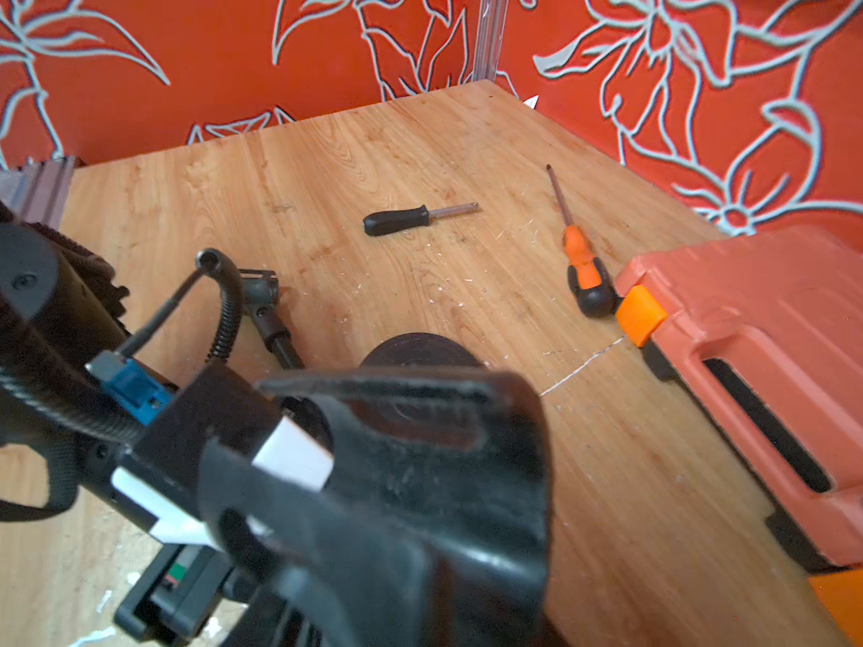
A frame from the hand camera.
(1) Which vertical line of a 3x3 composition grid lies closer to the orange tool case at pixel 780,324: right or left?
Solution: right
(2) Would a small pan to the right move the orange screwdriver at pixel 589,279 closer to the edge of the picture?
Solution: no
